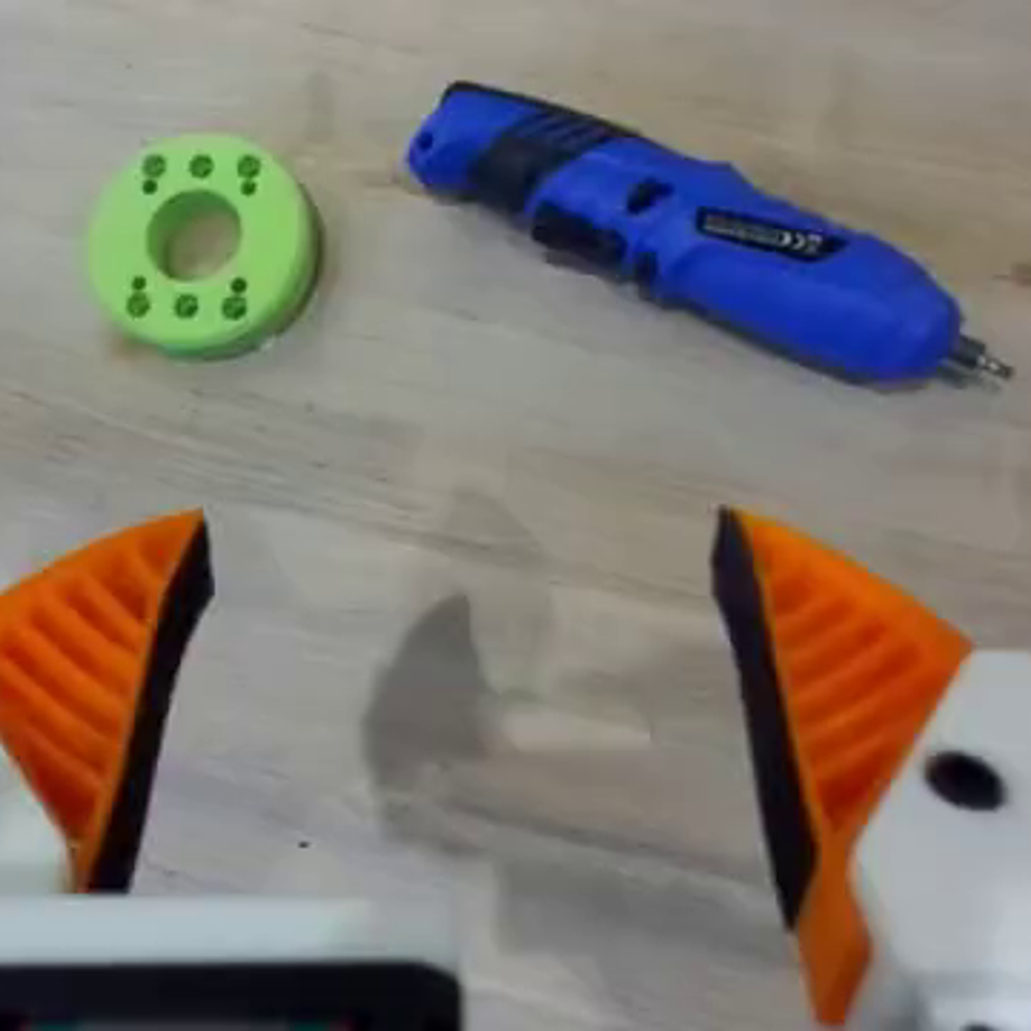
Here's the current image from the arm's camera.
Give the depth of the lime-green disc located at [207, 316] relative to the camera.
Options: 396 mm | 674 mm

396 mm

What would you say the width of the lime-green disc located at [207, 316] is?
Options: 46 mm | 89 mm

89 mm

